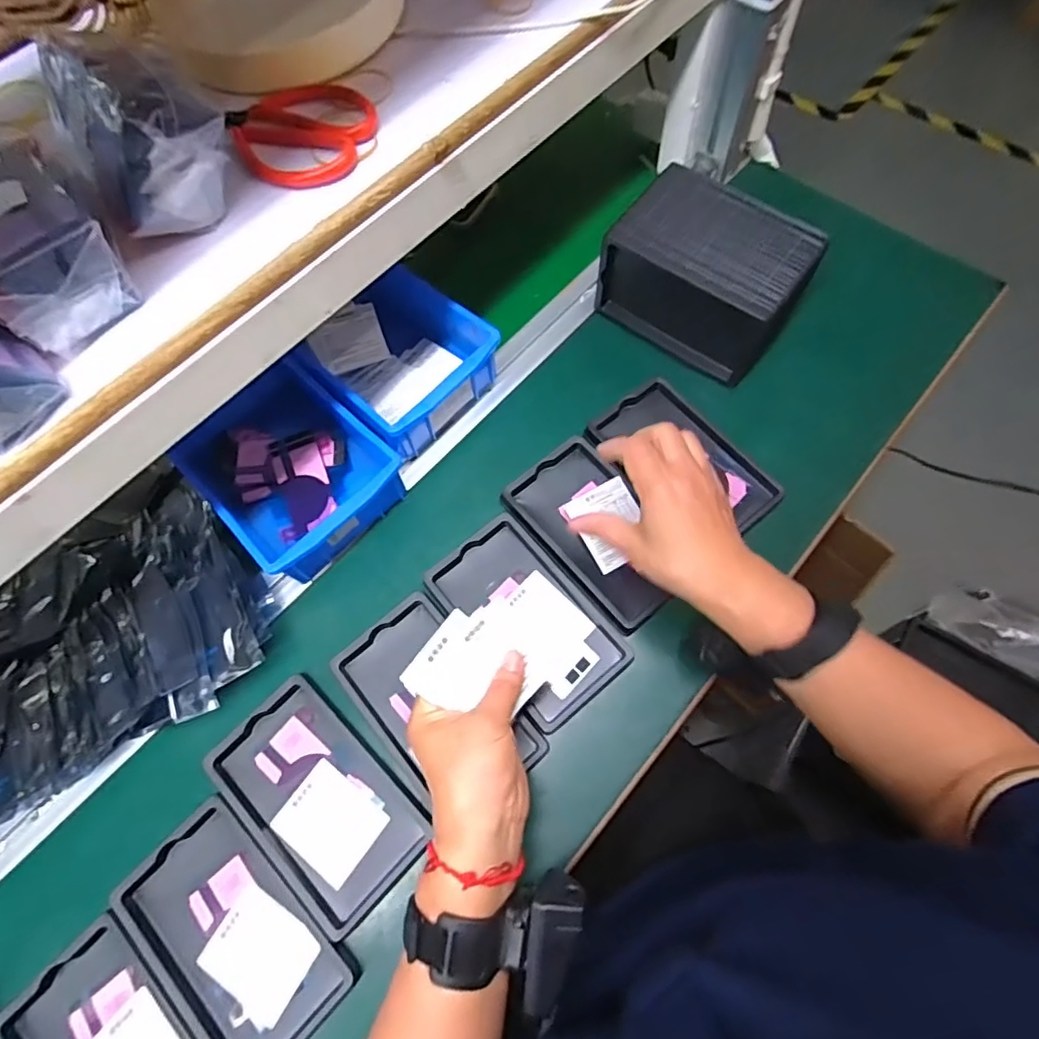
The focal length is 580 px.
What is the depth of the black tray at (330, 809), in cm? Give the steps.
Edge pixels: (249, 717), (388, 889)
True size ~ 16.1 cm
Size in the image = sqrt((388 - 249)**2 + (889 - 717)**2) = 221 px
Depth = focal length * true size / size in the image = 580 * 16.1 / 221 = 42.3 cm
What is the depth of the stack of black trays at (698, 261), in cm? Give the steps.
Edge pixels: (617, 220), (786, 319)
True size ~ 18.1 cm
Size in the image = sqrt((786 - 617)**2 + (319 - 220)**2) = 196 px
Depth = focal length * true size / size in the image = 580 * 18.1 / 196 = 53.6 cm
